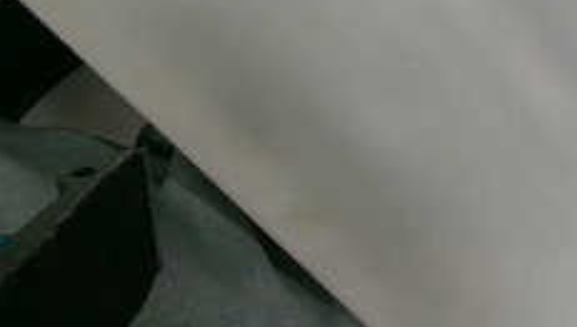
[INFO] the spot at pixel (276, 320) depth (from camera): 11.3 in
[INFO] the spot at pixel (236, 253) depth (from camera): 11.5 in
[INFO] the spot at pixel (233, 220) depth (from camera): 11.8 in
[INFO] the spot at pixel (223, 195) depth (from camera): 11.7 in
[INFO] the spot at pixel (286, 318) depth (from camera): 11.4 in
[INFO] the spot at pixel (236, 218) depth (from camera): 11.8 in
